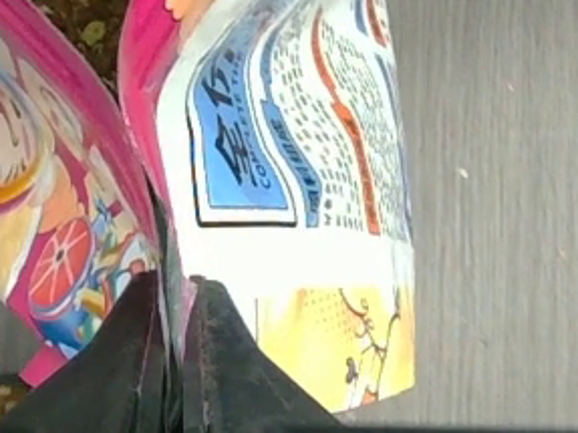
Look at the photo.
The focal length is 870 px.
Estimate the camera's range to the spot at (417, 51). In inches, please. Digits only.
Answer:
17.4
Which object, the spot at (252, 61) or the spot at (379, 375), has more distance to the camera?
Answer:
spot at (379, 375)
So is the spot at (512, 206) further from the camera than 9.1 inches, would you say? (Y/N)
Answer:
Y.
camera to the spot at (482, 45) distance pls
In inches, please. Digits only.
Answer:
17.5
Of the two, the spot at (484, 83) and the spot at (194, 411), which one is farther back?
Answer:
spot at (484, 83)
